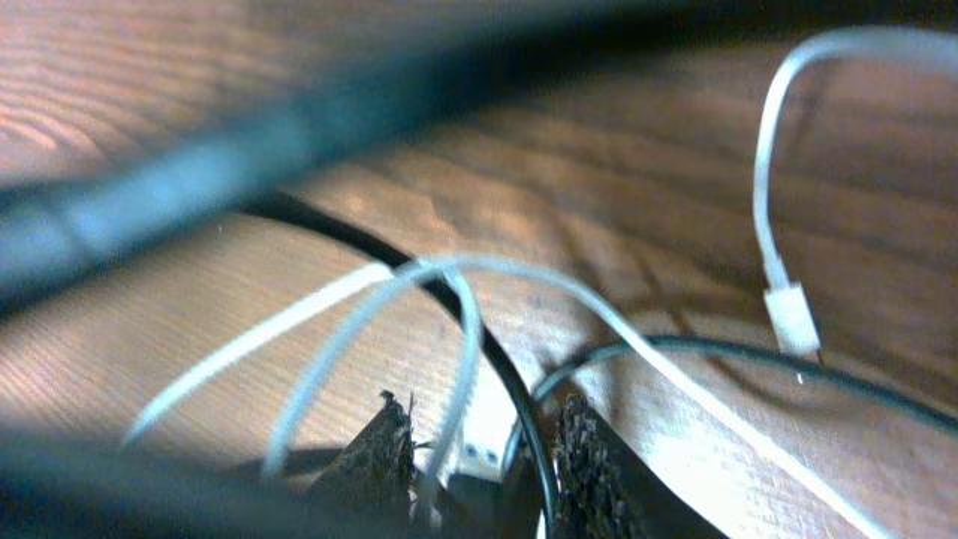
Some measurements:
Q: am i left of the white plug at <786, 304>
Return a boolean.
A: true
Q: How far forward along the gripper's axis does the white plug at <786, 304> sit relative to the gripper's fingertips? Measure in m. A rough figure will do.
A: about 0.04m
